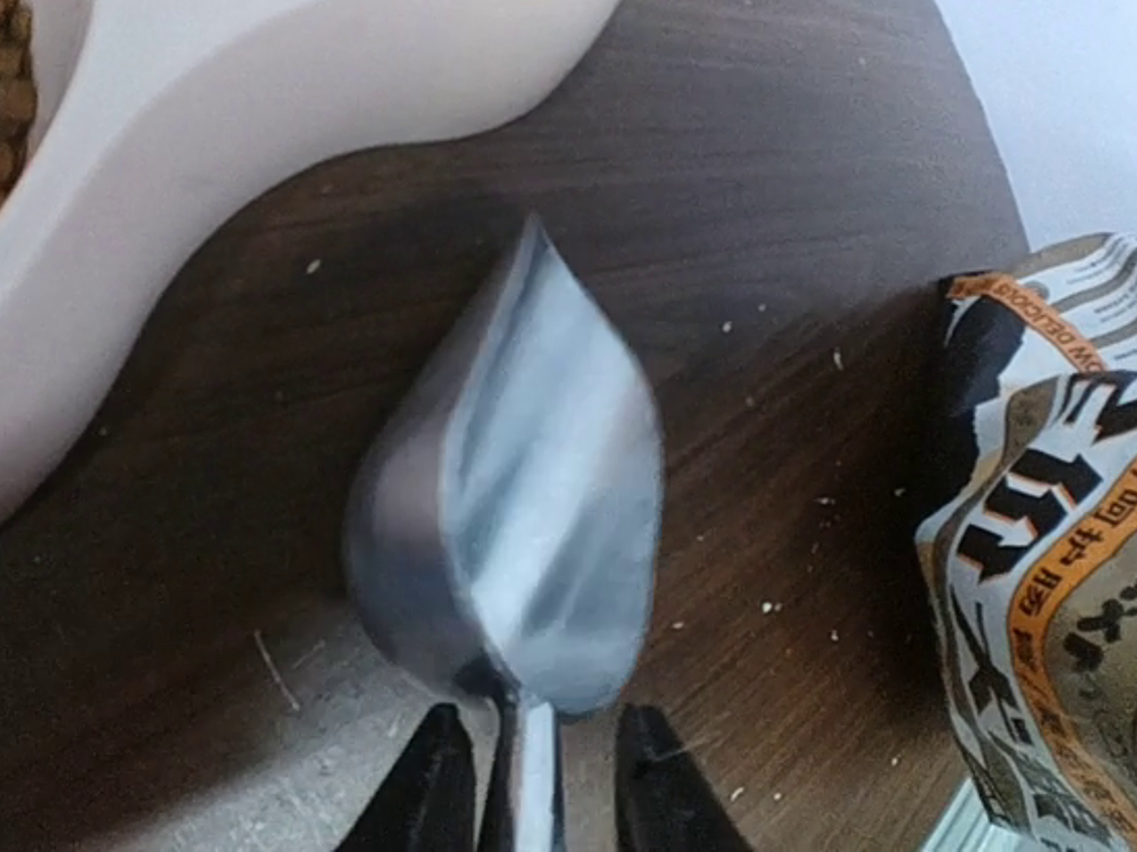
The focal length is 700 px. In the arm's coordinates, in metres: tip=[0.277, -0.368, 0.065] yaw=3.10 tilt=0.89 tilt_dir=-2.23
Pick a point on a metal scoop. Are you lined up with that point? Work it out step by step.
Metal scoop: pixel (509, 490)
Spot straight below the gripper: (546, 737)
Error right in the picture ~ -0.003 m
Error up in the picture ~ 0.038 m
Picture right, in the arm's axes = (cos(yaw), sin(yaw)) = (cos(3.10), sin(3.10)) = (-0.999, 0.042)
Picture up, in the arm's axes = (-sin(yaw), cos(yaw)) = (-0.042, -0.999)
Move = error right * picture right + error up * picture up = -0.003 * (-0.999, 0.042) + 0.038 * (-0.042, -0.999) = (0.001, -0.038) m
Goal = tip + move = (0.277, -0.368) + (0.001, -0.038) = (0.278, -0.406) m
Distance to move = sqrt(0.001**2 + (-0.038)**2) = 0.038 m
Lined up (within 0.02 m)? 0.038 >= 0.02, so no
